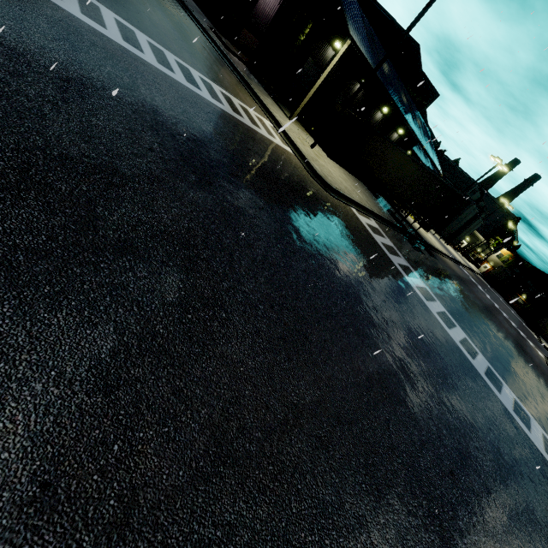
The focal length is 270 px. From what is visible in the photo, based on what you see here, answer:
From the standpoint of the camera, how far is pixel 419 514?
3.85 m

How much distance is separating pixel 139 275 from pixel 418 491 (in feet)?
16.7

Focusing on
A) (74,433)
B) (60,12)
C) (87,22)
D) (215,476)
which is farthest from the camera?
(87,22)

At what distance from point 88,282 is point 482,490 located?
25.2 feet

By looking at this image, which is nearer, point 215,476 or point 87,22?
point 215,476

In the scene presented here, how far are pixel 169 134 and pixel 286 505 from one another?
696 cm

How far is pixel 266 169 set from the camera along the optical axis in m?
9.31

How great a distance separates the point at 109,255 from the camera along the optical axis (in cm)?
325

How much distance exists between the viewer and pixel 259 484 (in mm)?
2721

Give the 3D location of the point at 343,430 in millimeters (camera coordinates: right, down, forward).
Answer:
(1001, 2241, 3930)

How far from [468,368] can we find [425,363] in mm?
3808

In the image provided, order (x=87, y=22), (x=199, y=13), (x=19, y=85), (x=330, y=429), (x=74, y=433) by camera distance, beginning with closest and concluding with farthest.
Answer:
1. (x=74, y=433)
2. (x=330, y=429)
3. (x=19, y=85)
4. (x=87, y=22)
5. (x=199, y=13)

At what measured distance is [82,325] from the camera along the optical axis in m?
2.59

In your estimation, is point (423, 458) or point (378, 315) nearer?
point (423, 458)

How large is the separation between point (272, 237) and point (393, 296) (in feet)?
17.9

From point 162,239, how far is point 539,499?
34.6ft

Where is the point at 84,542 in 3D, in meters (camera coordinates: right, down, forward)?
(-1.24, 1.75, 1.79)

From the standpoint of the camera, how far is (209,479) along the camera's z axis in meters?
2.46

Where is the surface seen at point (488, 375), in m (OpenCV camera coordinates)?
(8.67, 4.10, 11.08)

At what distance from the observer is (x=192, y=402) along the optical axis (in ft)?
9.16

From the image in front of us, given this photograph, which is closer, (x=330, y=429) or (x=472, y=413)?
(x=330, y=429)

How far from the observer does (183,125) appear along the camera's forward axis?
710 centimetres

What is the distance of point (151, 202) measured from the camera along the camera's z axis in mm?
4344
